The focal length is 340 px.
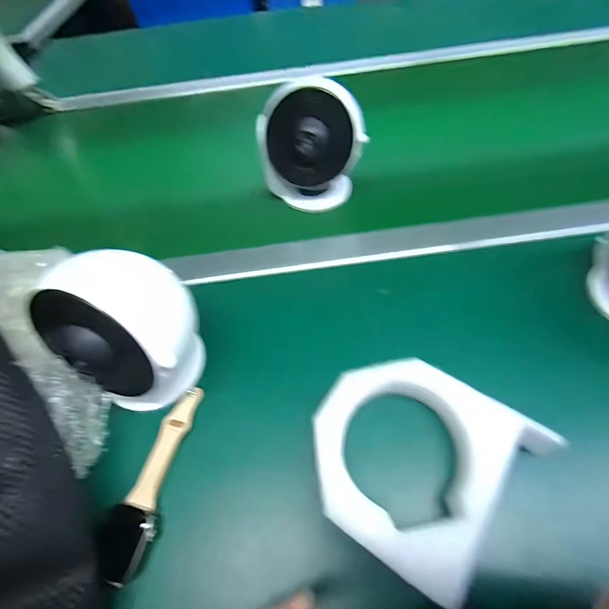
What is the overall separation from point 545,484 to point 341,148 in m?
0.442

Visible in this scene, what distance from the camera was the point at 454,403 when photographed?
0.242 meters

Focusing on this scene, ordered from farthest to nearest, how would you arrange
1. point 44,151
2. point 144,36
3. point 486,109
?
point 486,109
point 144,36
point 44,151

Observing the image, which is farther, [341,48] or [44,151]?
[341,48]

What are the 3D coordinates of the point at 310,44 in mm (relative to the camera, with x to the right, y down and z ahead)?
(20, -811, 1071)

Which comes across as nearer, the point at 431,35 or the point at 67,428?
the point at 67,428

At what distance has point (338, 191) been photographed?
43.1 centimetres

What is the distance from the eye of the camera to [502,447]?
22.2 centimetres

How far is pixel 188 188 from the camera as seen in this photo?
96.5 centimetres

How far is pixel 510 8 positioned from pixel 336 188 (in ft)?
3.044

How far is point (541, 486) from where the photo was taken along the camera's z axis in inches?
15.54

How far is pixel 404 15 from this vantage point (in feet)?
3.295

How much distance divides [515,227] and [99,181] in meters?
0.806

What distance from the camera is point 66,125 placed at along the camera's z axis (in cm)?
67.2

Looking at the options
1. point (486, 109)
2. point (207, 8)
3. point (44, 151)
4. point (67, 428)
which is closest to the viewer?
point (67, 428)

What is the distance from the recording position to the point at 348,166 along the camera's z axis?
0.376 m

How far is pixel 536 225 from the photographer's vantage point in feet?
1.196

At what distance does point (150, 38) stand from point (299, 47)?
1.456 ft

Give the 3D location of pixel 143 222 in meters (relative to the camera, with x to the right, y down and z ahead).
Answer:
(-0.415, -0.211, 0.887)

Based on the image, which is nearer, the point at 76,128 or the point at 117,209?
the point at 76,128

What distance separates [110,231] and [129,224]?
2.18 inches

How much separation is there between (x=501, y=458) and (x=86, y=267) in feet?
0.956

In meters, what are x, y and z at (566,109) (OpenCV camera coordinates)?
(0.630, -0.468, 0.824)
